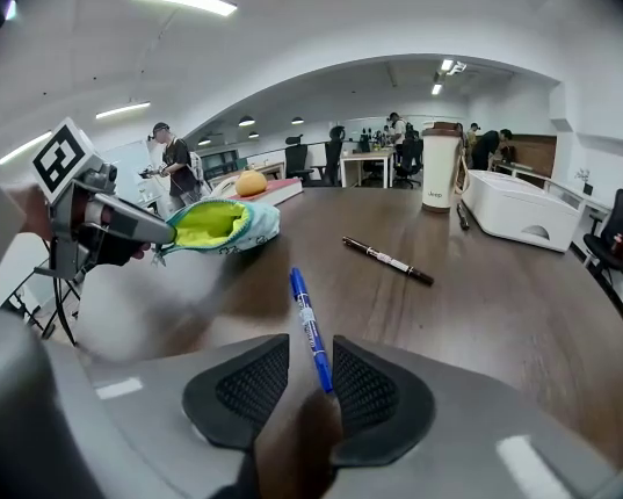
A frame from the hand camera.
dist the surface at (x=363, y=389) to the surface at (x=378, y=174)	452.1 centimetres
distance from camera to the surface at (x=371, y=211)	38.2 centimetres
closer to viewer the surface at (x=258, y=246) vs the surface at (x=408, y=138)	the surface at (x=258, y=246)
